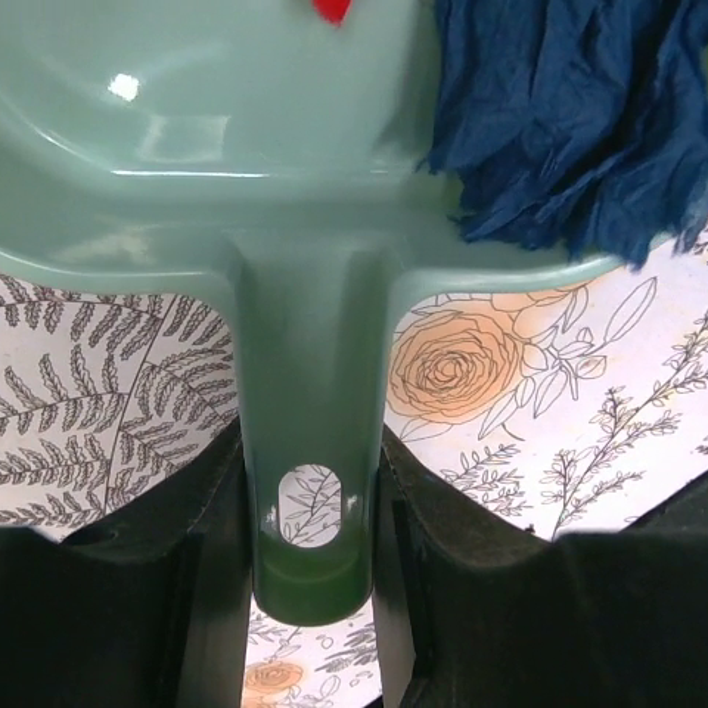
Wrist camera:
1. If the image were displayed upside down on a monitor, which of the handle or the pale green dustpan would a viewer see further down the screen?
the pale green dustpan
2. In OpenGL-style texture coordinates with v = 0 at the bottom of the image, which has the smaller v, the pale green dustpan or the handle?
the handle
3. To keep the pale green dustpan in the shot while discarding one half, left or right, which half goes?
right
